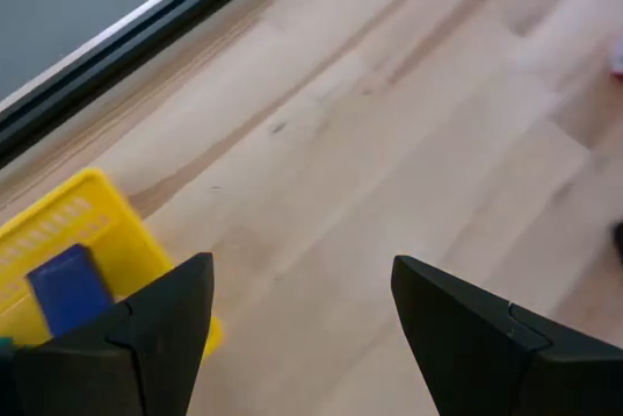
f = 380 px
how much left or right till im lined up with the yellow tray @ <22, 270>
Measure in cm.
Compared with the fingertips, the yellow tray @ <22, 270> sits off to the side by 15 centimetres to the left.

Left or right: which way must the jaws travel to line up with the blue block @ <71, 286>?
For alignment with the blue block @ <71, 286>, the direction of travel is left.

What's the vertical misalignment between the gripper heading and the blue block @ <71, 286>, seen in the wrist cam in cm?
Viewed through the wrist-mounted camera, the blue block @ <71, 286> is displaced vertically from the gripper's boresight by 5 centimetres down.

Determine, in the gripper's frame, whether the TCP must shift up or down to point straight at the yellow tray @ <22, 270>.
For pointing at the yellow tray @ <22, 270>, the required vertical shift in the gripper frame is down.

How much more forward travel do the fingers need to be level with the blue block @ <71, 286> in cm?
Along the gripper's pointing direction, the blue block @ <71, 286> lies ahead of the fingertips by 8 centimetres.

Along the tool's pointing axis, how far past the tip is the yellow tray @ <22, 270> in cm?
Along the tool axis, the yellow tray @ <22, 270> sits beyond the tool tip by 9 centimetres.

